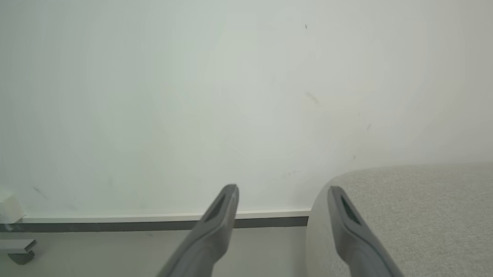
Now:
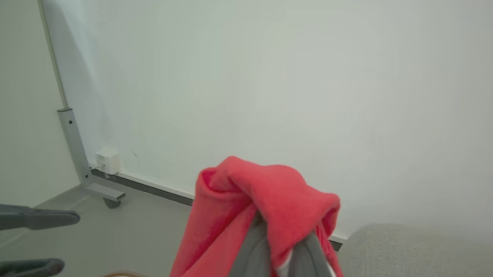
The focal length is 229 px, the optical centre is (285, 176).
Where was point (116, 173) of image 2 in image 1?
[18, 220]
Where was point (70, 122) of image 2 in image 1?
out of view
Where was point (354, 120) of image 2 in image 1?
[284, 76]
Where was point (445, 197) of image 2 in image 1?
[393, 136]
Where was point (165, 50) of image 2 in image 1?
[34, 45]
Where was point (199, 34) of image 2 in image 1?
[72, 13]
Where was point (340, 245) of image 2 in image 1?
[307, 217]
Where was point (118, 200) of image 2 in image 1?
[27, 251]
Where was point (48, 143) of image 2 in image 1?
out of view
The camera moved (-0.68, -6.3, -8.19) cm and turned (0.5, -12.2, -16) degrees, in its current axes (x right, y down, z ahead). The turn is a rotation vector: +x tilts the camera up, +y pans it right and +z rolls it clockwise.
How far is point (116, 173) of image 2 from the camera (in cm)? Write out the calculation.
Match in image 1: (18, 220)
Lens distortion: too large to triangulate
Depth by eye ≈ 99.2 cm
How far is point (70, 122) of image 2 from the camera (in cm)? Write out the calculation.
Match in image 1: out of view, so can't triangulate
Depth by eye ≈ 77.2 cm
